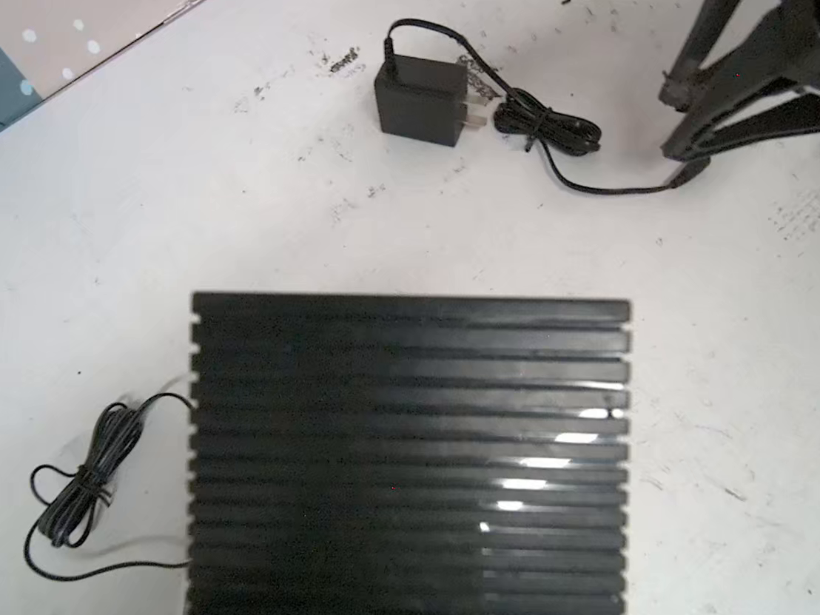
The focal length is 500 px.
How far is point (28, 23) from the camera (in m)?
0.37
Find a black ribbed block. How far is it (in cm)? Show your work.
Pixel: (374, 568)
Edge pixels: (192, 559), (622, 566)
Size in pixels = sqrt((622 - 192)**2 + (566 - 559)**2) = 430 px
Real size ~ 6.1 cm
Depth = focal length * real size / size in pixels = 500 * 6.1 / 430 = 7.1 cm
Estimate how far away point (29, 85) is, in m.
0.39
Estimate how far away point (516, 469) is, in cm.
7.0
